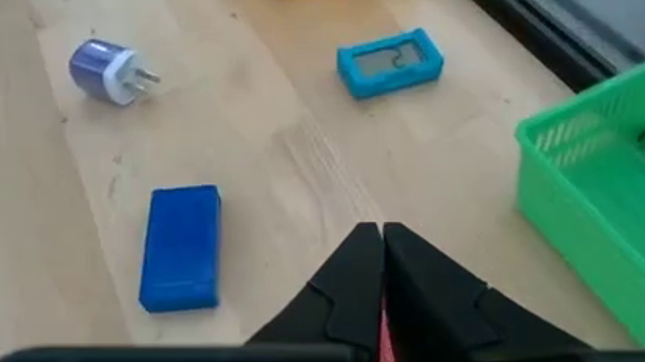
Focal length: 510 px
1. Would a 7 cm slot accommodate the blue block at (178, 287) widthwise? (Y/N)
Y
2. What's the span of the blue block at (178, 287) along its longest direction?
6.2 cm
